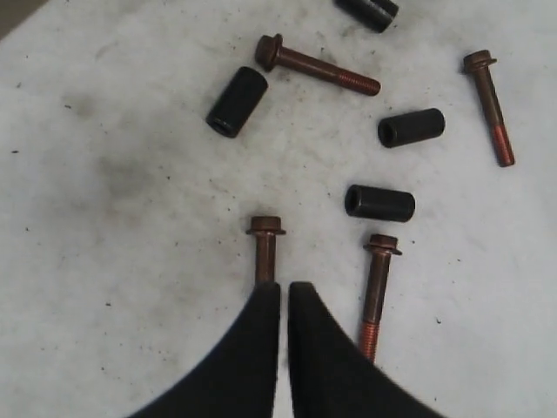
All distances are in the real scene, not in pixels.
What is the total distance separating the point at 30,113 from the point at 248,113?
9.8 centimetres

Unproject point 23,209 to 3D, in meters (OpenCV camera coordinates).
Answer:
(-0.111, 0.008, 0.190)

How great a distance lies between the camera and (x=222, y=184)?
0.217 m

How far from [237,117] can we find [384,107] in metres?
0.093

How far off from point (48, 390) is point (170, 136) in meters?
0.123

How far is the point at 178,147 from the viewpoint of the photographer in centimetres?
21.3

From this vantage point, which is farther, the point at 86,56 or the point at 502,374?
the point at 502,374

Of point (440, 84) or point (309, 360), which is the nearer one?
point (309, 360)

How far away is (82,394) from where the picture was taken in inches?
7.35

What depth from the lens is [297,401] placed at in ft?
0.307

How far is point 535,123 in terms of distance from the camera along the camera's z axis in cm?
28.3

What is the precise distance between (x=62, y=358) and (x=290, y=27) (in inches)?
7.81

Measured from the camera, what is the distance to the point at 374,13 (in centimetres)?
24.4

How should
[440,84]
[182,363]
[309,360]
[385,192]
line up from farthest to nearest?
[440,84], [385,192], [182,363], [309,360]

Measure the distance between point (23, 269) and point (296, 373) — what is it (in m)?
0.147

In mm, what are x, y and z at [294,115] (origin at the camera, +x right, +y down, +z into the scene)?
(8, -41, 234)

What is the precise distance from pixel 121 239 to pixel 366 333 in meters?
0.129

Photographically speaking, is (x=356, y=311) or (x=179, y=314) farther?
(x=356, y=311)

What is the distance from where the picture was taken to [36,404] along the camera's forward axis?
0.595ft

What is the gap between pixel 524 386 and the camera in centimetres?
25.5

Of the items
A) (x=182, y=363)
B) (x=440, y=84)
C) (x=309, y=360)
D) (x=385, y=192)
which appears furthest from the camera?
(x=440, y=84)

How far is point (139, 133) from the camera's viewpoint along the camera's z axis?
0.208m

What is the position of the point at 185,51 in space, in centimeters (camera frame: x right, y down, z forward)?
(-4.8, -7.1, 22.1)
